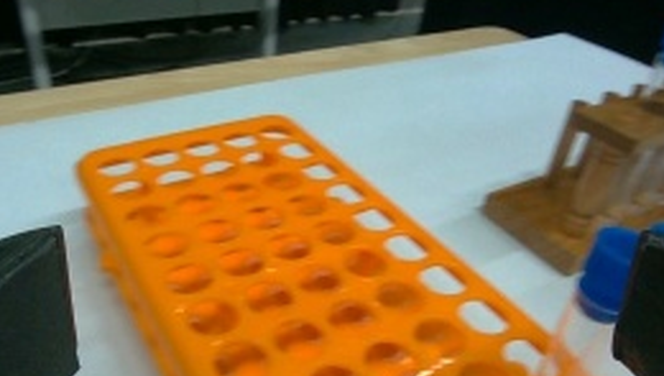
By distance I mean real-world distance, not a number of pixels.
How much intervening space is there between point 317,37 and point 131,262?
93.88 inches

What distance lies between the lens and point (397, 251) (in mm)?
258

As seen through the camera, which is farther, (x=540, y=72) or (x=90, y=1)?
(x=90, y=1)

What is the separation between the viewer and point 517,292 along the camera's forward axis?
298 millimetres

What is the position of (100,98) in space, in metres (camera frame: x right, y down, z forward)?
(-0.200, -0.077, 0.471)

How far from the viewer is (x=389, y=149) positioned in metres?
0.411

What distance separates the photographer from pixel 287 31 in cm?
251.9

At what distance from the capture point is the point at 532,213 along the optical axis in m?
0.335

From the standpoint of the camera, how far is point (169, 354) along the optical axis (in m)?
0.183

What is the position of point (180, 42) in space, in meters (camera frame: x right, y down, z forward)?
(-0.616, -0.585, 2.246)

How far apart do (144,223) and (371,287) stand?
4.06 inches

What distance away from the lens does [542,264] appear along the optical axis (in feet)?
1.049

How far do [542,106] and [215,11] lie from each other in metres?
1.546

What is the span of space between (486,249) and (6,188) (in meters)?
0.286

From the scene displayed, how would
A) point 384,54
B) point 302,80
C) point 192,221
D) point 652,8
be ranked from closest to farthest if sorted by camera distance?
point 192,221 → point 302,80 → point 384,54 → point 652,8

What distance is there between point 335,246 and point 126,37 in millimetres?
2166

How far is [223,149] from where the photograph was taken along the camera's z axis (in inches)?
11.45

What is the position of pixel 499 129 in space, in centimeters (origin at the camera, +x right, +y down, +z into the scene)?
(13.3, -4.6, 46.0)

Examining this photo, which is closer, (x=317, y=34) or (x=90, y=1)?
(x=90, y=1)

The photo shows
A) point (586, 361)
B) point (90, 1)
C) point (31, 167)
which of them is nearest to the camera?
point (586, 361)

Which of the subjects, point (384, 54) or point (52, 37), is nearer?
point (384, 54)

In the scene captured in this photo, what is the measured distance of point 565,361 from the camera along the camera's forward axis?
0.157 m

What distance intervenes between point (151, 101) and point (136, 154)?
170 mm
